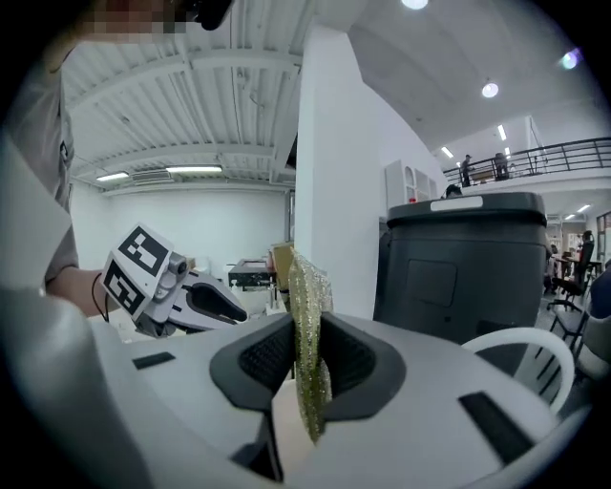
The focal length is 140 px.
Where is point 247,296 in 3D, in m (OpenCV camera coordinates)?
(-0.462, 0.414, 1.012)

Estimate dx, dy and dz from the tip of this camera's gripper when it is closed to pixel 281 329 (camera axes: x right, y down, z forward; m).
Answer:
(-0.009, -0.001, -0.029)

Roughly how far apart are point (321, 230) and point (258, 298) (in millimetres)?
899

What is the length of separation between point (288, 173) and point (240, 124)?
1.401 m

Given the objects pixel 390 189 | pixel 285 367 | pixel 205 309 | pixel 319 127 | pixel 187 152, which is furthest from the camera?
pixel 187 152

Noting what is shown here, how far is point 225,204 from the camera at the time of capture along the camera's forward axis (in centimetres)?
348.2

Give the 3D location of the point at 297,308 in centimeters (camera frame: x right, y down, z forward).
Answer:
(-0.8, 4.6, 9.4)

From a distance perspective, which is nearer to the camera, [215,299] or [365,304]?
[215,299]

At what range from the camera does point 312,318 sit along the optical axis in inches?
3.52

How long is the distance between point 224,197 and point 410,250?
417.4cm

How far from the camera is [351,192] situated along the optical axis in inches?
16.17

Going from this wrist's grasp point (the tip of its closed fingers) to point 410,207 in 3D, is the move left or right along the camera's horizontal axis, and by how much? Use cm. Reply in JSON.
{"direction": "right", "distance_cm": 29.4}

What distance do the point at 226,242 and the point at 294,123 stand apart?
3183mm

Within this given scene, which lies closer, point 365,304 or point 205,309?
point 205,309

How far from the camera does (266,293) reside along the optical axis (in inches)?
42.10

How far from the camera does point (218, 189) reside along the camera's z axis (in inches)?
132.44

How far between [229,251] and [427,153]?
502.2 cm

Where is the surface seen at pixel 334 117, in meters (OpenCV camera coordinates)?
(0.085, -0.408, 0.386)

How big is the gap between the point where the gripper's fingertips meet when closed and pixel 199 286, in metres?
0.171

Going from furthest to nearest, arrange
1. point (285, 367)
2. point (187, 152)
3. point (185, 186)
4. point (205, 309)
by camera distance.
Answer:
point (185, 186) > point (187, 152) > point (205, 309) > point (285, 367)

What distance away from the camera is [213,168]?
7.574 feet

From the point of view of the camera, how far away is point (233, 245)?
356.4 centimetres

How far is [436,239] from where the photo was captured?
0.329m

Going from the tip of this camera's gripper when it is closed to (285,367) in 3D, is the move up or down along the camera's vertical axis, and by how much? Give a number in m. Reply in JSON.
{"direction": "down", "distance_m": 0.029}

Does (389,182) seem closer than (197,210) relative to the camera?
Yes

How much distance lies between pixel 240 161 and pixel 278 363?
3.505 meters

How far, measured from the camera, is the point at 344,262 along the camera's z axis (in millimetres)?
410
